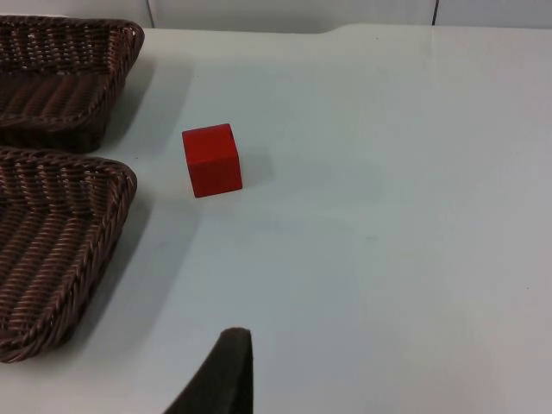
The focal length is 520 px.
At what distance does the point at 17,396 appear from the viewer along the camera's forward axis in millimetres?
404

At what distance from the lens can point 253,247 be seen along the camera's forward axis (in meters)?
0.484

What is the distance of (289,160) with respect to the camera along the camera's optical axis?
0.556 m

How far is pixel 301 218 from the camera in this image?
504 mm

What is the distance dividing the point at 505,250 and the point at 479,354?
109 mm

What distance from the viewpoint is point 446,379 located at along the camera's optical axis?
394 mm

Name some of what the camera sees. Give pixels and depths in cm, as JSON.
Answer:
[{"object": "red cube", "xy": [210, 160], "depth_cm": 49.6}]

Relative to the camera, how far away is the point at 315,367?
1.327 feet

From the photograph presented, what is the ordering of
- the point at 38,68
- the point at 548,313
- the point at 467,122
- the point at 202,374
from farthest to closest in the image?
1. the point at 38,68
2. the point at 467,122
3. the point at 548,313
4. the point at 202,374

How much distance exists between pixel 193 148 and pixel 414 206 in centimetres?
21.9

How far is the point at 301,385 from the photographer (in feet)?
1.299

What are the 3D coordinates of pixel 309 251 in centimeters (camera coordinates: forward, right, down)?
(47.8, 3.1, 2.7)

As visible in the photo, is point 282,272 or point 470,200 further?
point 470,200

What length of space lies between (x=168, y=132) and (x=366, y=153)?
222 mm

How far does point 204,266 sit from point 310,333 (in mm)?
116

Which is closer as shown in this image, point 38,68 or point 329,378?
point 329,378

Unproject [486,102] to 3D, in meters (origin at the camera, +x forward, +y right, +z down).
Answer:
(0.602, 0.240, -0.136)

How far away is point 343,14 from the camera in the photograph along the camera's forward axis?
72.3 cm
